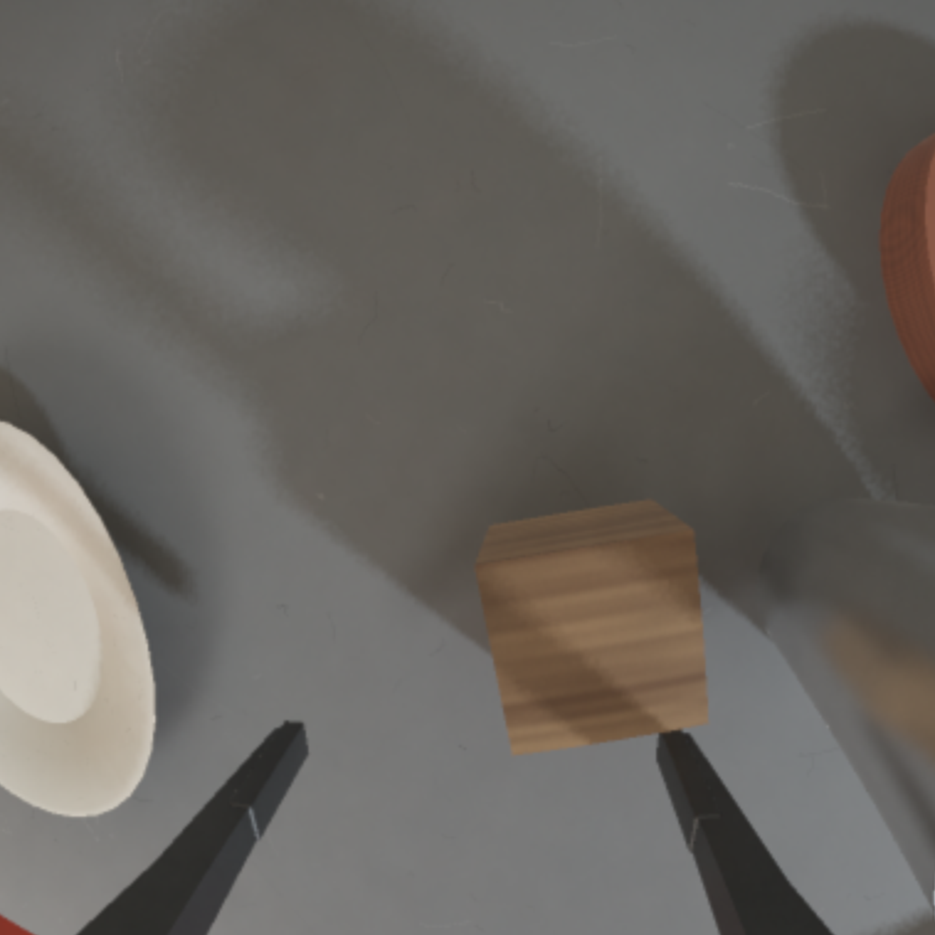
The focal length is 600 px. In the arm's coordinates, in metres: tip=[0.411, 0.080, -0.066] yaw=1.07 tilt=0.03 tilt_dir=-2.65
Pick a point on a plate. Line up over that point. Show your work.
Plate: pixel (23, 620)
Spot straight below the gripper: (486, 697)
Error right in the picture ~ -0.168 m
Error up in the picture ~ 0.017 m
Picture right, in the arm's axes = (cos(yaw), sin(yaw)) = (cos(1.07), sin(1.07)) = (0.480, 0.877)
Picture up, in the arm's axes = (-sin(yaw), cos(yaw)) = (-0.877, 0.480)
Move = error right * picture right + error up * picture up = -0.168 * (0.480, 0.877) + 0.017 * (-0.877, 0.480) = (-0.096, -0.139) m
Goal = tip + move = (0.411, 0.080) + (-0.096, -0.139) = (0.315, -0.059) m
Distance to move = sqrt((-0.096)**2 + (-0.139)**2) = 0.169 m
Lined up before moving (within 0.02 m)? 0.169 >= 0.02, so no
